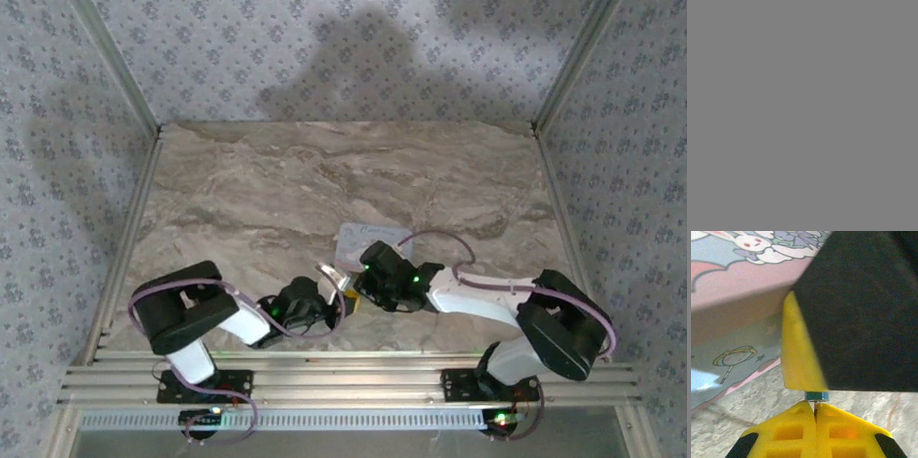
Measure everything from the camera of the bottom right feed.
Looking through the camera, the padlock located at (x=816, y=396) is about 8 centimeters away.
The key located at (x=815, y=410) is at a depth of 8 centimeters.
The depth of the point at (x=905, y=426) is 14 centimeters.
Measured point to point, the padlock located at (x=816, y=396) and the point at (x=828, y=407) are 1 centimeter apart.
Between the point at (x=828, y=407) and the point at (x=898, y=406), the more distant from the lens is the point at (x=898, y=406).
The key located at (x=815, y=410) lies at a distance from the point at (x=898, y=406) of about 10 centimeters.
